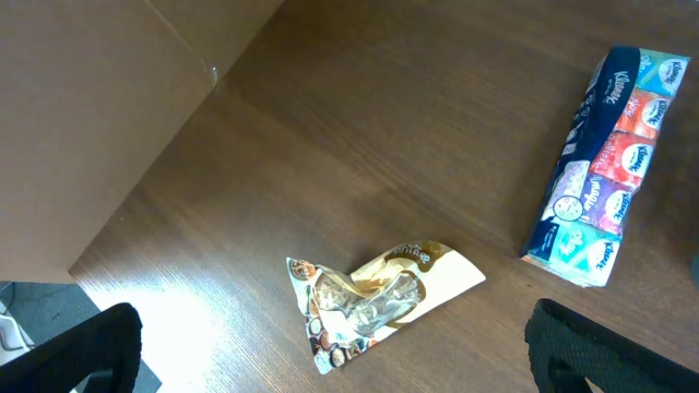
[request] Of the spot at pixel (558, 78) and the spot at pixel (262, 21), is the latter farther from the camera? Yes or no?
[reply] Yes
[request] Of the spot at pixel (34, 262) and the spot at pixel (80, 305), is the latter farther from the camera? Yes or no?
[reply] Yes
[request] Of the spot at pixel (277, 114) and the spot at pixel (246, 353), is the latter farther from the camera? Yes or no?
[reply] No
